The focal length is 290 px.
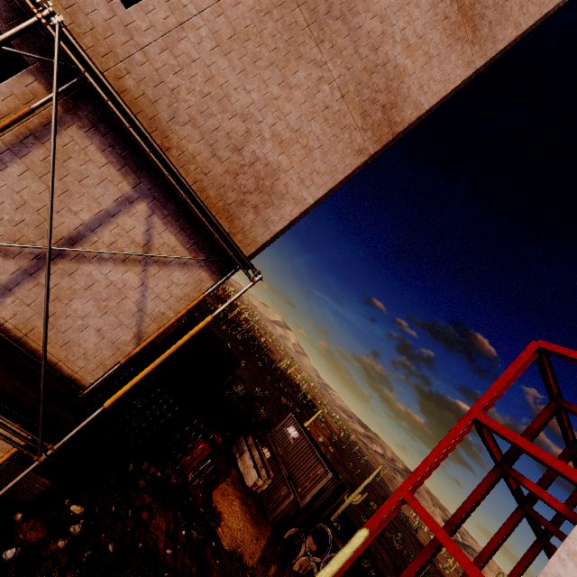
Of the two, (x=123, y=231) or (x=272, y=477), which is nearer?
(x=123, y=231)

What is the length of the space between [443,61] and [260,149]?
17.7 ft

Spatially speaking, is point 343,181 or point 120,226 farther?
point 343,181

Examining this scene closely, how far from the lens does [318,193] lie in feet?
22.1

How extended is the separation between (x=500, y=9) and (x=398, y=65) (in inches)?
144

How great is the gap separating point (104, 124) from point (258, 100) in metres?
2.90

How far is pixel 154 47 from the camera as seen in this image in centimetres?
508

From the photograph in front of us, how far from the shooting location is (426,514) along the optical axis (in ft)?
31.5

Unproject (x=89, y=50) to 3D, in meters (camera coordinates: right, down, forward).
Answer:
(-3.29, -3.93, 4.78)

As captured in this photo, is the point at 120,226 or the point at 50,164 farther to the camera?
the point at 120,226

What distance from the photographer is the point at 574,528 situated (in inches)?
296

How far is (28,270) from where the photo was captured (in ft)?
16.6

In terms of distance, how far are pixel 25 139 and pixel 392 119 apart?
743 centimetres

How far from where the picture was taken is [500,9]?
24.8 feet

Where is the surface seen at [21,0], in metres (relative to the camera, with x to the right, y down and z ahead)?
(-4.06, -4.37, 4.38)

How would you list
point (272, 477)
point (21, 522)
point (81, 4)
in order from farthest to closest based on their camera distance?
point (272, 477)
point (21, 522)
point (81, 4)

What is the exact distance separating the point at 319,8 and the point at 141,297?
6.97 m

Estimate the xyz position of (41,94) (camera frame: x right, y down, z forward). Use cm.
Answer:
(-400, -314, 467)

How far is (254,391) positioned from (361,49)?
6128 cm

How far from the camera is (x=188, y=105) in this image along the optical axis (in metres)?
5.45

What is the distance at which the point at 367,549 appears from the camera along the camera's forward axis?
149ft

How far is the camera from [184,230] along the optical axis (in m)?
5.85

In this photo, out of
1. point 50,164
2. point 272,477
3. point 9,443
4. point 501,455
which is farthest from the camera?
point 272,477
